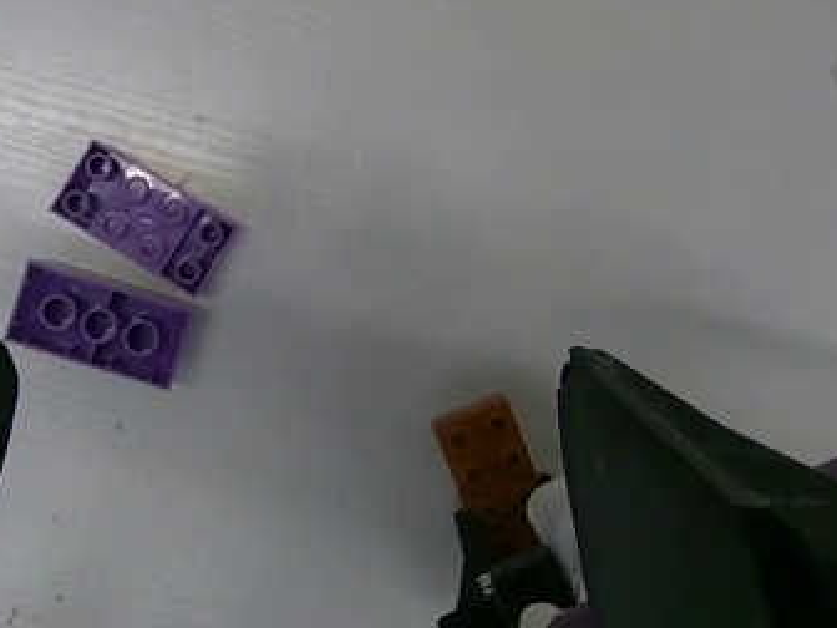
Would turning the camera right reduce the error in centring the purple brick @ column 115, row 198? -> no
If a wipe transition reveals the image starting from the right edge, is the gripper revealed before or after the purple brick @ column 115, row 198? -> before
